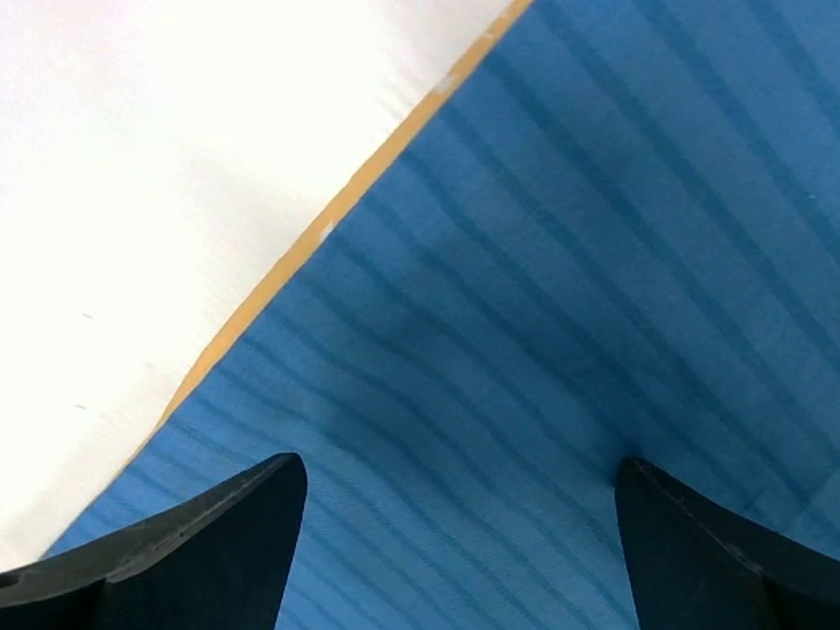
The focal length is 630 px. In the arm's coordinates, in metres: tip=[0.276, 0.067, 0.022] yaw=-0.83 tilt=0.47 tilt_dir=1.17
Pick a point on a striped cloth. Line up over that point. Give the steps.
Striped cloth: pixel (644, 245)
Where the gripper would land: (464, 456)
Gap right in the image ≈ 0.037 m
Gap up in the image ≈ 0.054 m
Image right, in the arm's axes = (cos(yaw), sin(yaw)) = (cos(-0.83), sin(-0.83)) = (0.675, -0.738)
Image up, in the arm's axes = (-sin(yaw), cos(yaw)) = (0.738, 0.675)
Move = gap right * image right + gap up * image up = 0.037 * (0.675, -0.738) + 0.054 * (0.738, 0.675) = (0.065, 0.009) m
New position = tip + move = (0.276, 0.067) + (0.065, 0.009) = (0.341, 0.076) m
Length of the move = sqrt(0.065^2 + 0.009^2) = 0.066 m
Lined up to begin with (within 0.02 m)? 0.066 >= 0.02, so no
